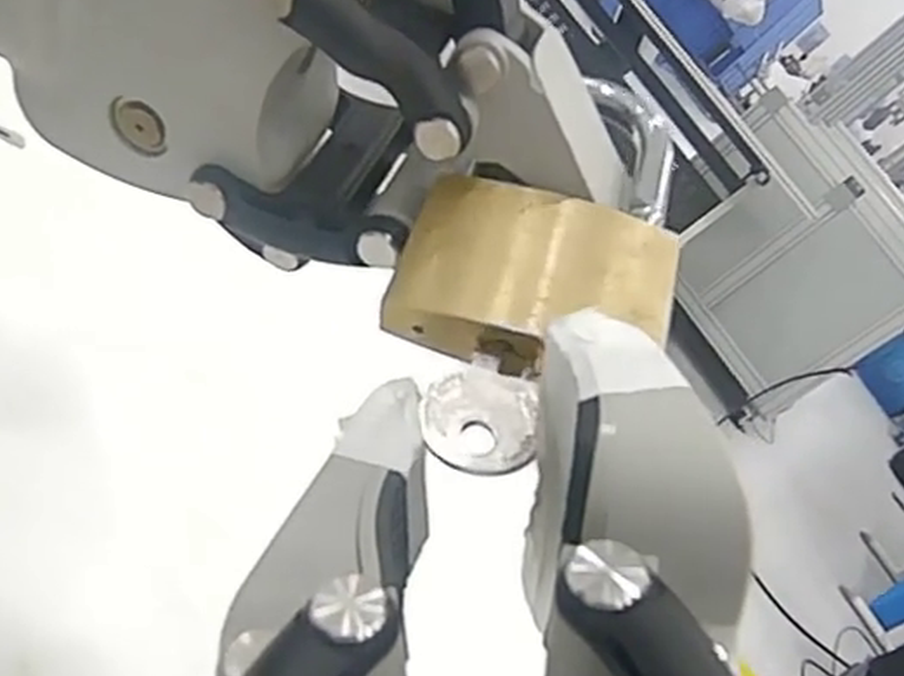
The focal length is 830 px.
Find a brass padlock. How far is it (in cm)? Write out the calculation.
Location: (502, 259)
Opposite edges: (403, 251), (671, 318)
Size in pixels = sqrt((671 - 403)^2 + (318 - 251)^2) = 276 px
Actual size ≈ 5.0 cm
Distance from the camera = focal length * actual size / size in pixels = 830 * 5.0 / 276 = 15.0 cm
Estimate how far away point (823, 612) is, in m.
2.72
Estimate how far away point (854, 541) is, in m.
3.42
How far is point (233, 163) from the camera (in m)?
0.16
